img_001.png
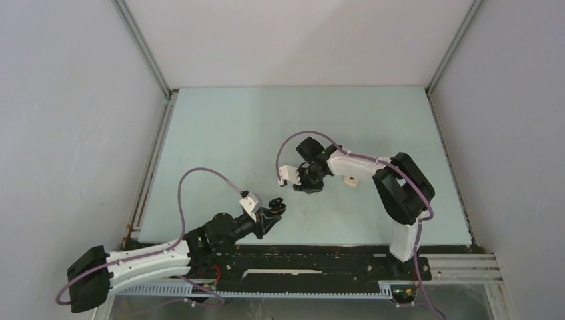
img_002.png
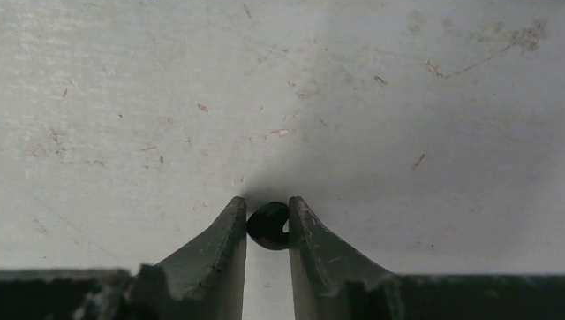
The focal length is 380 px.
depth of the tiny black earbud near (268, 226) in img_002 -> Roughly 0.152m.
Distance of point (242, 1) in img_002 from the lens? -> About 0.118m.
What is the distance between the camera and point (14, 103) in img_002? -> Depth: 0.126m.
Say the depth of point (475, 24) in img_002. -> Approximately 0.128m.
